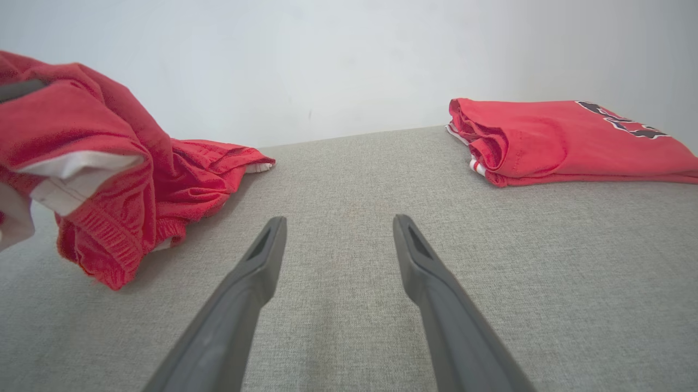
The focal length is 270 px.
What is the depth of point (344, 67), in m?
0.494
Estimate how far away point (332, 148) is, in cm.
36.4
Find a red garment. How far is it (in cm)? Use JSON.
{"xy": [129, 183], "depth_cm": 17.2}
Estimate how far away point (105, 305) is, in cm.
19.4
